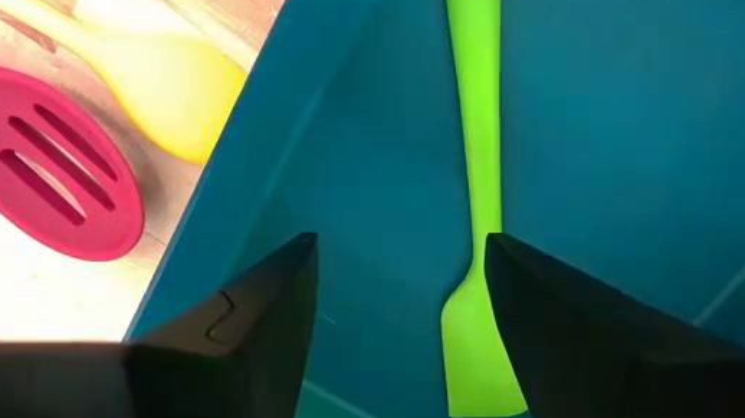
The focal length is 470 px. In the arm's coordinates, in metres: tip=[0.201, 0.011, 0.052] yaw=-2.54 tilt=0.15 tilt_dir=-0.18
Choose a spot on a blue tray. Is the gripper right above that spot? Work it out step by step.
Blue tray: pixel (647, 127)
Spot straight below the gripper: (407, 179)
Error right in the image ≈ 0.080 m
Error up in the image ≈ 0.021 m
Image right, in the arm's axes = (cos(yaw), sin(yaw)) = (cos(-2.54), sin(-2.54)) = (-0.824, -0.566)
Image up, in the arm's axes = (-sin(yaw), cos(yaw)) = (0.566, -0.824)
Move = error right × image right + error up × image up = 0.080 × (-0.824, -0.566) + 0.021 × (0.566, -0.824) = (-0.054, -0.063) m
Goal = tip + move = (0.201, 0.011) + (-0.054, -0.063) = (0.147, -0.052) m
Length of the move = √((-0.054)² + (-0.063)²) = 0.083 m
Lined up (within 0.02 m)? 0.083 ≥ 0.02, so no
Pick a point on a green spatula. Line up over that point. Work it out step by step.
Green spatula: pixel (476, 184)
Spot straight below the gripper: (407, 179)
Error right in the image ≈ 0.024 m
Error up in the image ≈ 0.000 m
Image right, in the arm's axes = (cos(yaw), sin(yaw)) = (cos(-2.54), sin(-2.54)) = (-0.824, -0.566)
Image up, in the arm's axes = (-sin(yaw), cos(yaw)) = (0.566, -0.824)
Move = error right × image right + error up × image up = 0.024 × (-0.824, -0.566) + 0.000 × (0.566, -0.824) = (-0.020, -0.014) m
Goal = tip + move = (0.201, 0.011) + (-0.020, -0.014) = (0.181, -0.003) m
Length of the move = √((-0.020)² + (-0.014)²) = 0.024 m
Lined up before moving (within 0.02 m)? 0.024 ≥ 0.02, so no
